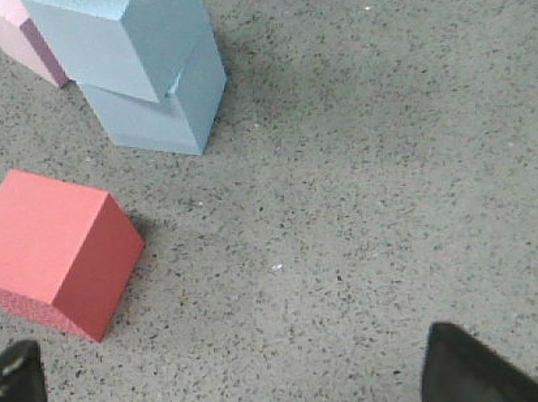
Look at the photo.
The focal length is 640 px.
Q1. How far past the fingertips, in the pointing direction, is the red cube at pixel 54,249? I need it in millimeters.
A1. 182 millimeters

Q2. How far must the arm move sideways so the gripper is aligned with the red cube at pixel 54,249? I need it in millimeters.
A2. 88 millimeters left

